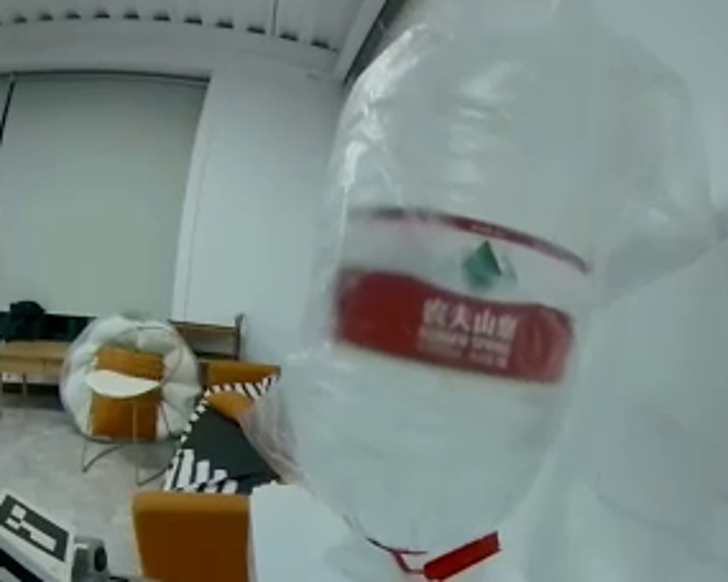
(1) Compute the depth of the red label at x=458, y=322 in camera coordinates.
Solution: It's 0.257 m away.
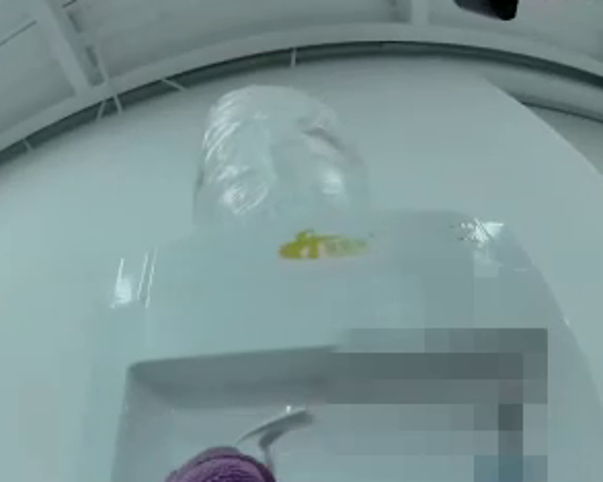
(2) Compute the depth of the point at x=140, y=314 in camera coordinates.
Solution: It's 0.168 m away.
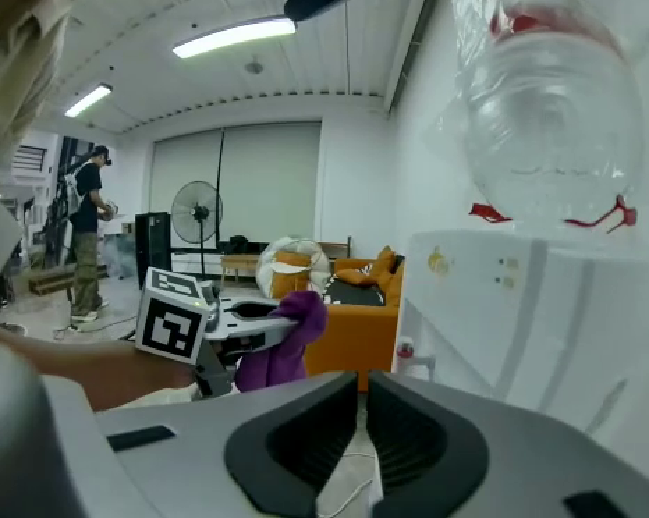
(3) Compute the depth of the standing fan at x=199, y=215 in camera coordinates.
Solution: It's 2.655 m away.
